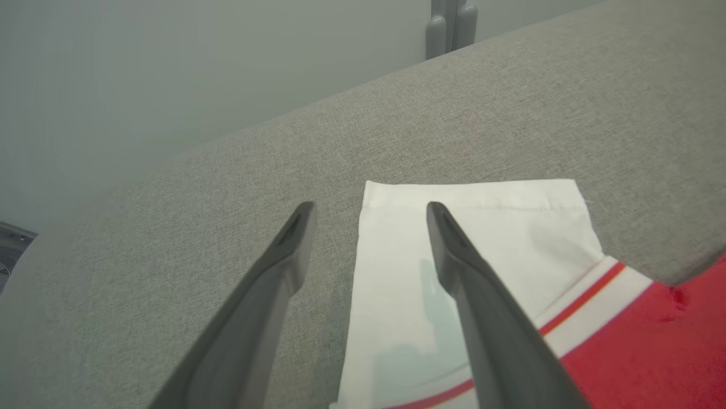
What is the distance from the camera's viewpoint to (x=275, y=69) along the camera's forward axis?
0.478 meters

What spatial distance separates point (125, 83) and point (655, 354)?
63.2 centimetres

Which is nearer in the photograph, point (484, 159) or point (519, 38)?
point (484, 159)

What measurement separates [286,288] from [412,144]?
152mm

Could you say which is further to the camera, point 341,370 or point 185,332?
point 185,332

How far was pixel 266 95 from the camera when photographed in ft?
1.673

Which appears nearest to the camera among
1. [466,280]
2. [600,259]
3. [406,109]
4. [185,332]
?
[466,280]

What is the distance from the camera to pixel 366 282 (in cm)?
15.5

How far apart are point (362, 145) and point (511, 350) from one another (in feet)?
0.573

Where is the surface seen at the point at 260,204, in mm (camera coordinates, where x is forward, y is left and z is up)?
(199, 73, -6)

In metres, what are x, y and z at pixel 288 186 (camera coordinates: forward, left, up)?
(0.203, 0.054, 0.007)

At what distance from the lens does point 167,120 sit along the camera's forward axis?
1.590 feet

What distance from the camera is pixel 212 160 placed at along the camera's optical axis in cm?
24.5

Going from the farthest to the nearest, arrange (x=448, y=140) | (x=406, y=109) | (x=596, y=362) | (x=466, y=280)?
(x=406, y=109) → (x=448, y=140) → (x=596, y=362) → (x=466, y=280)

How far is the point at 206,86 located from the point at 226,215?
0.367 meters

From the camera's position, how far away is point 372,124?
224mm

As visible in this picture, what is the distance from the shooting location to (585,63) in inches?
8.55

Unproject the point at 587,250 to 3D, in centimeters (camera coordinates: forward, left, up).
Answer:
(13.9, -11.7, -2.8)

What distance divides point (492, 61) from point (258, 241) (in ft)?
0.813

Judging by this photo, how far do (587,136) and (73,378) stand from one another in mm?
369

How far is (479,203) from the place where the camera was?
16.7 centimetres

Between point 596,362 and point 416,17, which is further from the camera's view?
point 416,17

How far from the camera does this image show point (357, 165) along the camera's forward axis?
202 millimetres
